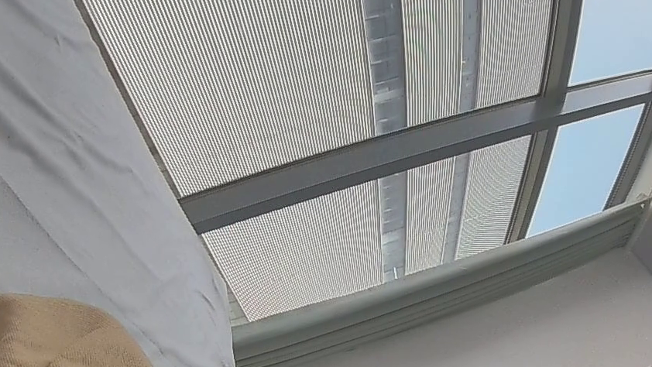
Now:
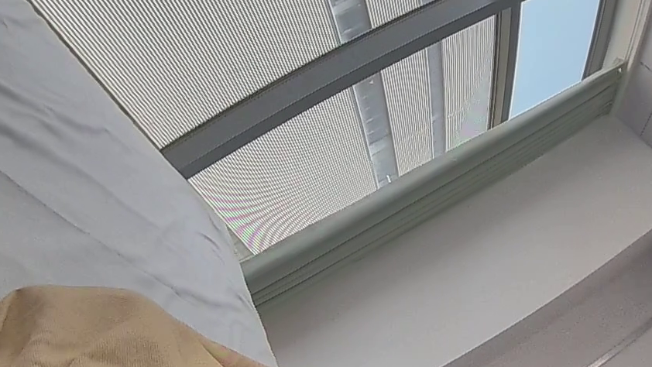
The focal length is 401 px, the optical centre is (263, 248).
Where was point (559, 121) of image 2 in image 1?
[573, 248]
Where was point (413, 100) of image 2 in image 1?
[434, 201]
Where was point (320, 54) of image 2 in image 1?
[354, 141]
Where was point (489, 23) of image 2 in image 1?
[524, 142]
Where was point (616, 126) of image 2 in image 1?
[630, 261]
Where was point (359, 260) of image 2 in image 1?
[350, 350]
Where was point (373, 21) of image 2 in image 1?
[410, 118]
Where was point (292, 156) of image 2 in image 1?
[305, 235]
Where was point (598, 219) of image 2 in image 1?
[596, 351]
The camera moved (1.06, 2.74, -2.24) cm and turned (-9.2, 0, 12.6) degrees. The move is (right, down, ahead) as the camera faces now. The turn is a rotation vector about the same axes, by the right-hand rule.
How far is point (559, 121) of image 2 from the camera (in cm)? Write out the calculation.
In image 1: (573, 248)
Lens distortion: too large to triangulate
Depth ≈ 199.1 cm
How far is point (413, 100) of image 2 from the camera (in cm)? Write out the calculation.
In image 1: (434, 201)
Lens distortion: too large to triangulate
Depth ≈ 171.1 cm
